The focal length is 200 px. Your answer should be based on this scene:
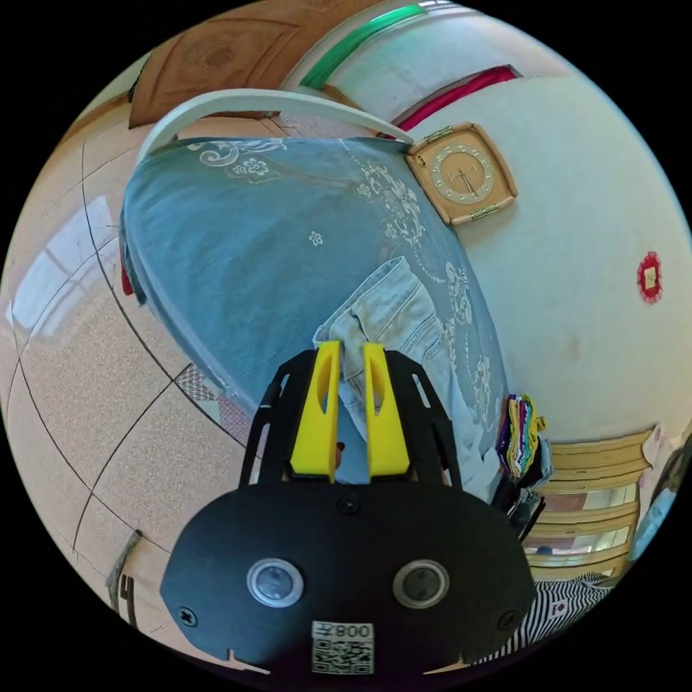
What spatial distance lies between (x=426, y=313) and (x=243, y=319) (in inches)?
13.25

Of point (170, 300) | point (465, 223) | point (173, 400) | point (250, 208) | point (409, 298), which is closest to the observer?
point (170, 300)

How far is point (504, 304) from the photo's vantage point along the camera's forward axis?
3.295ft

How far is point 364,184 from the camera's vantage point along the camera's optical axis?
1.451 feet

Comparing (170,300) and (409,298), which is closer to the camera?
(170,300)

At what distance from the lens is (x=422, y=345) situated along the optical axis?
39.2 cm

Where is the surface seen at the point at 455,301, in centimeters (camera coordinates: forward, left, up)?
(71.6, -42.2, 19.4)

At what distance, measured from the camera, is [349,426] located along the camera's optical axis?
0.319 m

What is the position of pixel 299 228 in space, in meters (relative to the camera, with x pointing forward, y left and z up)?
(0.298, 0.080, 0.206)

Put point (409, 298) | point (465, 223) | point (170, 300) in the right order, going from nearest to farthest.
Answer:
point (170, 300), point (409, 298), point (465, 223)

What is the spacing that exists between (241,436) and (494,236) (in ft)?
5.126

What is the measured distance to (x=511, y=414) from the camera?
1055 millimetres

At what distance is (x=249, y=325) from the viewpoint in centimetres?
24.0

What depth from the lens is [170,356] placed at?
0.606m

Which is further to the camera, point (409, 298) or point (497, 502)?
point (497, 502)

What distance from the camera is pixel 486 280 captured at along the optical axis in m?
0.991

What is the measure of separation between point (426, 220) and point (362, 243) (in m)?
0.476

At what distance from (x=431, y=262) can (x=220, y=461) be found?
1125 millimetres

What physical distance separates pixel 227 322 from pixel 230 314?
10mm

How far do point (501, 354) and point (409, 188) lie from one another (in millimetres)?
1245

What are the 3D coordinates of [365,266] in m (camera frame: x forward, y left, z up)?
(0.398, -0.038, 0.176)

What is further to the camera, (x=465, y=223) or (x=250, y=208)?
(x=465, y=223)

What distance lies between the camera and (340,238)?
1.182ft
